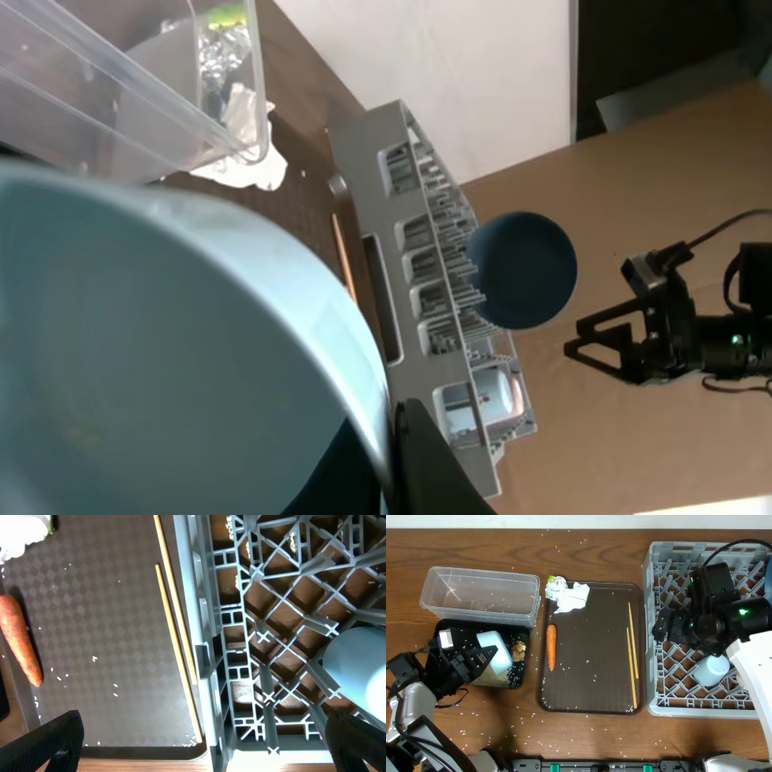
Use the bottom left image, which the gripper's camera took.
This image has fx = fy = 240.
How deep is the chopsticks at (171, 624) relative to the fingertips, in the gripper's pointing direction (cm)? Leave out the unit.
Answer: 20.7
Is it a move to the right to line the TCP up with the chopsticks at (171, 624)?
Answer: nope
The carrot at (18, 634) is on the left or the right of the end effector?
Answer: left
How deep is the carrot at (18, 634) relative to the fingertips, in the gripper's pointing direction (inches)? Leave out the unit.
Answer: 8.9
